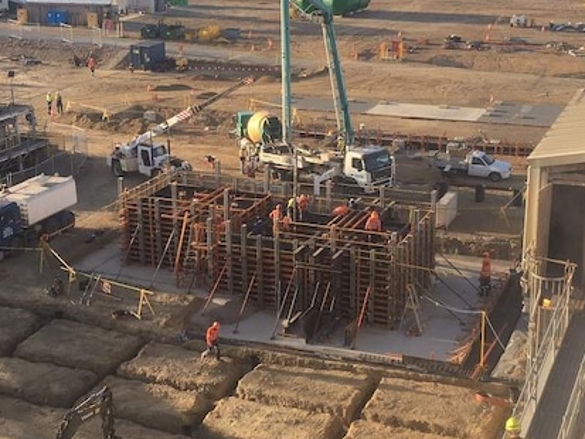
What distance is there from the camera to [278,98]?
168ft

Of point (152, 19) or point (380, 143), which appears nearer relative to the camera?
point (380, 143)

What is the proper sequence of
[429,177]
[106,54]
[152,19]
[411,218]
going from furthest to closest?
[152,19] > [106,54] > [429,177] > [411,218]

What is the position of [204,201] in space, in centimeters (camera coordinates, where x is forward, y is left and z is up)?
(2709, 243, 50)

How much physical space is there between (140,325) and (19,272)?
18.1ft

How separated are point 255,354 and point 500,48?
47.0 m

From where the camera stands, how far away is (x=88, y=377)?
2234 cm

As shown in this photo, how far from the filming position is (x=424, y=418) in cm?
2028

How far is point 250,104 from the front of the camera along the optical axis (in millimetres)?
49766

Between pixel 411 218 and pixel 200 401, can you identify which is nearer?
pixel 200 401

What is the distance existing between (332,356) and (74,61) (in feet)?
143

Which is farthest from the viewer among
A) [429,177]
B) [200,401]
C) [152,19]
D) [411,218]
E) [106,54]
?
[152,19]

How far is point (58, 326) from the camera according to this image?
2505 cm

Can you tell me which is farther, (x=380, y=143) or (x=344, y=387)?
(x=380, y=143)

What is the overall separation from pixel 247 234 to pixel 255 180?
5.88 meters

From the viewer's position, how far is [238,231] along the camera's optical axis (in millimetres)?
26147

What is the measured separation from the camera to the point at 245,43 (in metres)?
69.8

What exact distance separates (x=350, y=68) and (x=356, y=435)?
4228 cm

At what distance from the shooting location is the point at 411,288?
2493cm

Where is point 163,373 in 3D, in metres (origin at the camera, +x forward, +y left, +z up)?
(22.51, 2.95, -3.52)

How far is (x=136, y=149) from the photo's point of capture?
122ft

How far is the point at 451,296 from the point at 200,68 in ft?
123

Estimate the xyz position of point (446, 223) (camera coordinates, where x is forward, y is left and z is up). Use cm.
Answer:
(3165, -498, -11)
